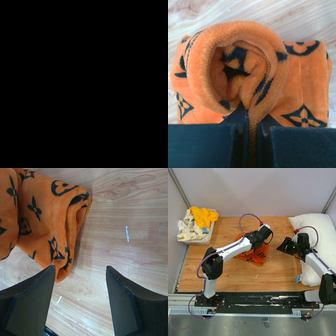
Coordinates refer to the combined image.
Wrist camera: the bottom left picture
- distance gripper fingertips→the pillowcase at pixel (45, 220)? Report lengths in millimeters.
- Roughly 167 millimeters.
